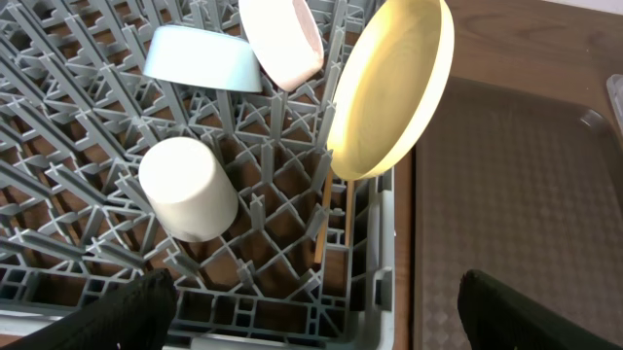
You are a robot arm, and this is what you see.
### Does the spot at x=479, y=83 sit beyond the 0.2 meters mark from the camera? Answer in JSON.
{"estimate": true}

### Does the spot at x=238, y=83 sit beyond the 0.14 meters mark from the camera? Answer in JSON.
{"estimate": true}

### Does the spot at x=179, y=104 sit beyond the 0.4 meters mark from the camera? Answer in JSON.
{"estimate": false}

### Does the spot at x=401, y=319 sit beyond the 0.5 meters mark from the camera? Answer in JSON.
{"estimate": false}

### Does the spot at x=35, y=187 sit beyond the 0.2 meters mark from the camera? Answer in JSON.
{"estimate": true}

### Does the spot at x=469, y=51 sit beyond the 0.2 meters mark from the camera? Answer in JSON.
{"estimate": true}

